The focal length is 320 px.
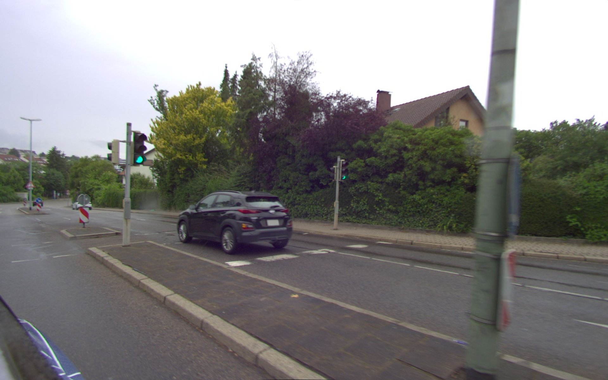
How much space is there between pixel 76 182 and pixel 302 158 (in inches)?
2476

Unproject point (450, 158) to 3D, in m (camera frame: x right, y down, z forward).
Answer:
(5.56, -1.10, 11.60)

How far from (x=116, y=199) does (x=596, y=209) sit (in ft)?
156

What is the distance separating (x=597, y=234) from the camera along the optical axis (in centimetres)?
938

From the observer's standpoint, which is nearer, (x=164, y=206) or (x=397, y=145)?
(x=397, y=145)

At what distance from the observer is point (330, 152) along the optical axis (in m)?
15.8

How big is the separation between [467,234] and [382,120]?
21.8 feet

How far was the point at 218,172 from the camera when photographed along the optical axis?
27550mm

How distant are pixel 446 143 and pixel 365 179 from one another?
362 cm

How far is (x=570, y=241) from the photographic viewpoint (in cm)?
955

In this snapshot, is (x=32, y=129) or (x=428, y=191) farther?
(x=32, y=129)

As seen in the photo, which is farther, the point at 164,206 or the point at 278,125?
the point at 164,206

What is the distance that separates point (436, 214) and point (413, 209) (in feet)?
2.96

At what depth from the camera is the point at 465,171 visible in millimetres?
11966

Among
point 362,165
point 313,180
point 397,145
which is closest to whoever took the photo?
point 397,145

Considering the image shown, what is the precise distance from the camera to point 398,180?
506 inches

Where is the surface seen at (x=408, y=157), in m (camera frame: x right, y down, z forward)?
(4.38, -1.23, 12.60)

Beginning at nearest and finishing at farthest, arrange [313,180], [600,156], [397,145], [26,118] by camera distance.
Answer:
1. [600,156]
2. [397,145]
3. [313,180]
4. [26,118]

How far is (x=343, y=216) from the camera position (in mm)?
14792

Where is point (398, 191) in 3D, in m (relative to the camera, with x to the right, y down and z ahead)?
(4.07, 0.09, 12.96)

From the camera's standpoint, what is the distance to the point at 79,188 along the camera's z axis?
59.8 meters

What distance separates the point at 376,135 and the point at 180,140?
1890cm

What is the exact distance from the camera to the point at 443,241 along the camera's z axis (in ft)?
32.8
